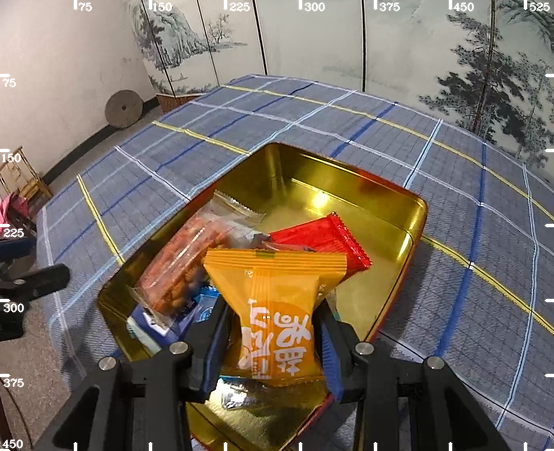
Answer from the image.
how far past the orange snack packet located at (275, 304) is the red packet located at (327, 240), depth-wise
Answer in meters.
0.112m
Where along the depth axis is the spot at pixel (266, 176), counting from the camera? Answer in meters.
0.277m
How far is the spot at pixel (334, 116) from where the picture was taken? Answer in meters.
0.397m
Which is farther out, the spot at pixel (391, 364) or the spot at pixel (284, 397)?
the spot at pixel (284, 397)
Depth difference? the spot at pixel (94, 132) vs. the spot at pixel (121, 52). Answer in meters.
0.311m
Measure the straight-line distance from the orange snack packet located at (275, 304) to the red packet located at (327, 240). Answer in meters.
0.122m
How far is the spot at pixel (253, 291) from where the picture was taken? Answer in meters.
0.097m
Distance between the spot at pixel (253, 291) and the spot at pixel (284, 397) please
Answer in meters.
0.071m
